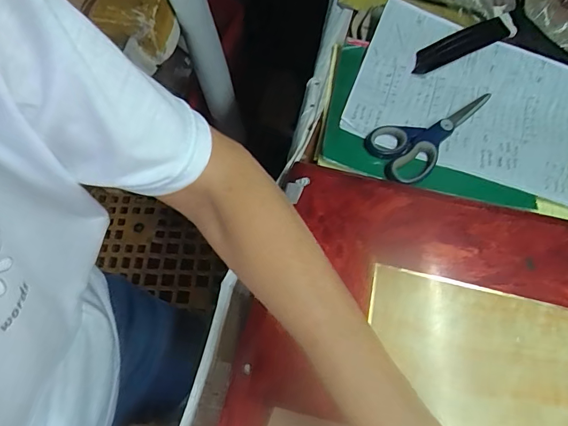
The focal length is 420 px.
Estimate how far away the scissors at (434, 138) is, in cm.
51.9
